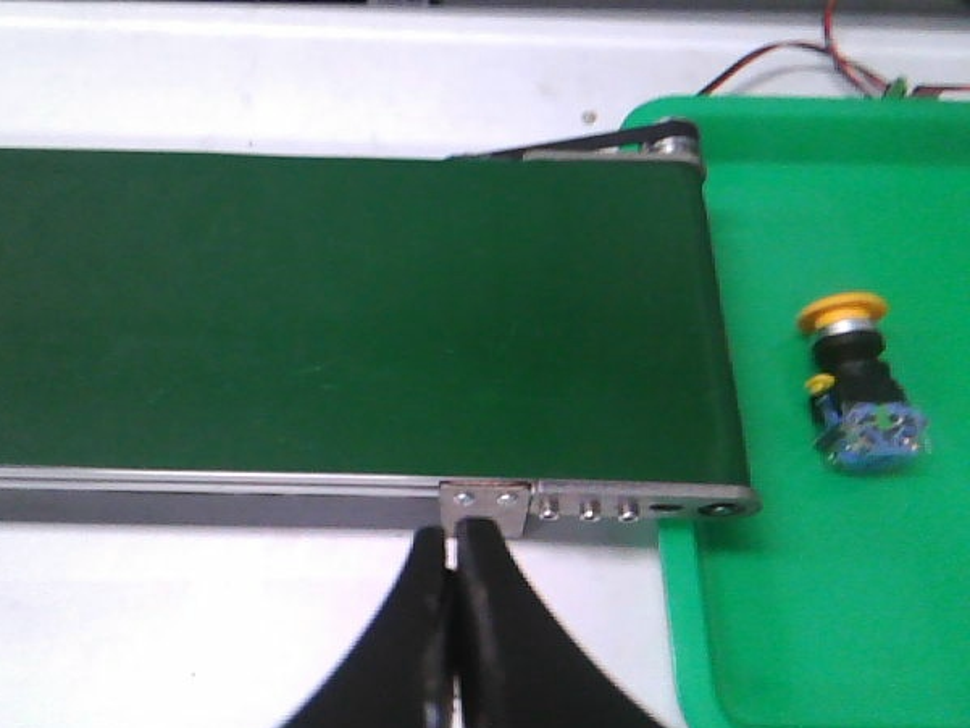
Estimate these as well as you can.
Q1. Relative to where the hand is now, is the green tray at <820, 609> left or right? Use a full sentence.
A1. Relative to the gripper, the green tray at <820, 609> is on the right.

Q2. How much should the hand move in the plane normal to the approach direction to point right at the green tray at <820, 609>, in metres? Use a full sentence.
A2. The in-plane displacement from the gripper axis to the green tray at <820, 609> amounts to 0.148 metres to the right and 0.136 metres down.

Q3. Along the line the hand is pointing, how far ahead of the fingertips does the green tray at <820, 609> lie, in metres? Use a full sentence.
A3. Along the gripper's pointing direction, the green tray at <820, 609> lies ahead of the fingertips by 0.175 metres.

